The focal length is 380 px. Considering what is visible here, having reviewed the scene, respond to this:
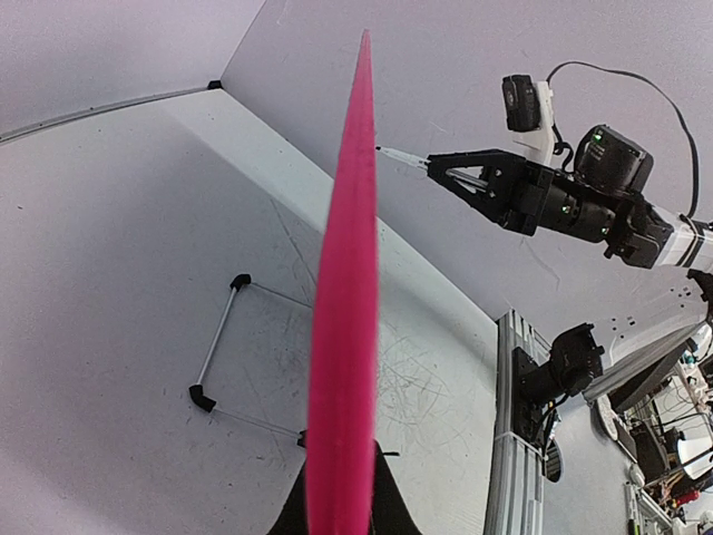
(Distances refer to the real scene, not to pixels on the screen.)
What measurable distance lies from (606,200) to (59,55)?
0.630 m

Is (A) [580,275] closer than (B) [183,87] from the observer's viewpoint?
No

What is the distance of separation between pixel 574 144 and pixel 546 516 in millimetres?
580

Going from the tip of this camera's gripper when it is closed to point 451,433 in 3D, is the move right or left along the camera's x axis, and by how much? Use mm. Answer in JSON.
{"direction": "right", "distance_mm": 130}

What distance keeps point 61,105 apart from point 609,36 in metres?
0.809

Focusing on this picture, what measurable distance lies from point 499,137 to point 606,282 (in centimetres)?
35.2

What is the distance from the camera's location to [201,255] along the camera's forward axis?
38.2 cm

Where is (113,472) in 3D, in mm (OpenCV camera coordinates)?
(-164, 148, 202)

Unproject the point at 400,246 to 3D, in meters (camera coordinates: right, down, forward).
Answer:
(0.093, -0.024, 0.652)

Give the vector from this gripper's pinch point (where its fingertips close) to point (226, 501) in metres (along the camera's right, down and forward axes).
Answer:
(-0.092, 0.131, 0.145)

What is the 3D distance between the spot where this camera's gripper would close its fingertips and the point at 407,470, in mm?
316

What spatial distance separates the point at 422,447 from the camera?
1.269 feet

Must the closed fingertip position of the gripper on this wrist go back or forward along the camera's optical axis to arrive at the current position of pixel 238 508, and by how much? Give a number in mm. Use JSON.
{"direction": "forward", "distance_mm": 146}

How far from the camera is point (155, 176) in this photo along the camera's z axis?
0.409 metres

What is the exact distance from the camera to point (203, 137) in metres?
0.518

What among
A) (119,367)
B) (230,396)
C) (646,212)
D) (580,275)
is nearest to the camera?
(119,367)

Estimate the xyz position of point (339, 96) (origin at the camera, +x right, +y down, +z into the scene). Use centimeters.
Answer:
(-1.4, -29.1, 63.0)

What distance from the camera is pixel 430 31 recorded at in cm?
53.4

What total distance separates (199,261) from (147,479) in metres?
0.224

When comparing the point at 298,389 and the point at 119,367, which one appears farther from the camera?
the point at 298,389

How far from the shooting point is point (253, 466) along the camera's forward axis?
0.271m

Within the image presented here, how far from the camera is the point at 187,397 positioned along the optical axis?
0.910 feet

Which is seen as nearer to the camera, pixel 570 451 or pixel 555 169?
pixel 555 169

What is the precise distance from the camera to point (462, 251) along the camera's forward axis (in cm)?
69.1

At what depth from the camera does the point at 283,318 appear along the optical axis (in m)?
0.396

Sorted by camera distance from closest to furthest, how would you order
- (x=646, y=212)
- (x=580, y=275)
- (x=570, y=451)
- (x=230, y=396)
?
(x=230, y=396), (x=646, y=212), (x=570, y=451), (x=580, y=275)

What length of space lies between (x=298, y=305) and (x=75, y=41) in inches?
16.81
